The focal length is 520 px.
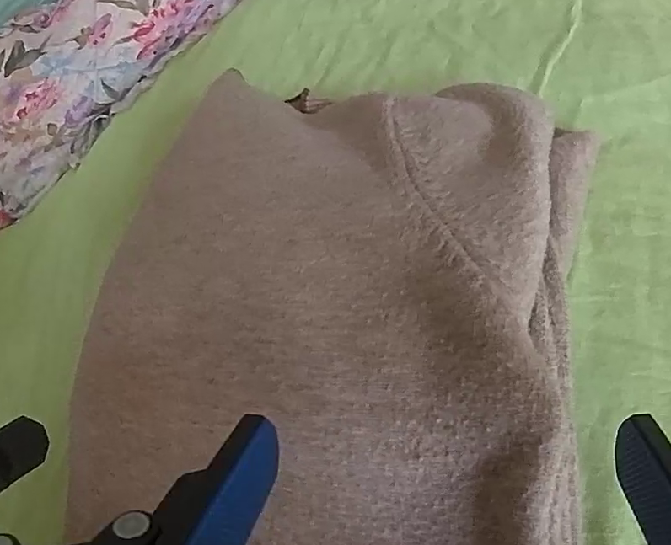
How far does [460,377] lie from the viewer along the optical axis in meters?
0.147

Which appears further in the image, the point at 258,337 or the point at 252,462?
the point at 258,337

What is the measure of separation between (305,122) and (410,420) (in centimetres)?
18.8

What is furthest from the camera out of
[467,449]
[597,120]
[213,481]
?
[597,120]

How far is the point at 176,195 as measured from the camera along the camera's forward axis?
0.249m

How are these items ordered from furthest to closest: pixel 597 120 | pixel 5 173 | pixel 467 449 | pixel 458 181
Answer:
pixel 5 173 > pixel 597 120 > pixel 458 181 > pixel 467 449

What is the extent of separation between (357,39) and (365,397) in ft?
1.065

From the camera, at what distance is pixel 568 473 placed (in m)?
0.127

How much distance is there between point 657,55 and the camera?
0.838ft

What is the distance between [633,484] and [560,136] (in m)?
0.208

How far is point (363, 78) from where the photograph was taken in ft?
1.160

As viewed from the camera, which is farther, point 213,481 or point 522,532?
point 522,532

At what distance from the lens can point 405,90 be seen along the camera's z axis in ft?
1.068

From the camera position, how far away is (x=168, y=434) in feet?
0.606

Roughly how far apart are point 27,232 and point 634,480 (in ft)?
1.870

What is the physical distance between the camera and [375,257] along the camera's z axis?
0.185m

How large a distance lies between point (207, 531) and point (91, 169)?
49.1cm

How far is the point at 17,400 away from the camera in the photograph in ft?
1.066

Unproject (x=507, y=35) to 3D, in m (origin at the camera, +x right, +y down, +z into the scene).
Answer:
(0.111, -0.165, 0.315)

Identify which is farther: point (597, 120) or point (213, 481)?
point (597, 120)

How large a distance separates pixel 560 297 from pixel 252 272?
11.8 centimetres

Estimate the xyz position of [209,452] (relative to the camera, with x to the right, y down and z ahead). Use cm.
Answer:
(-4.8, 6.4, 17.6)

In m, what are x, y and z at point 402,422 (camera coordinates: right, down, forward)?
(0.020, 0.046, 0.153)
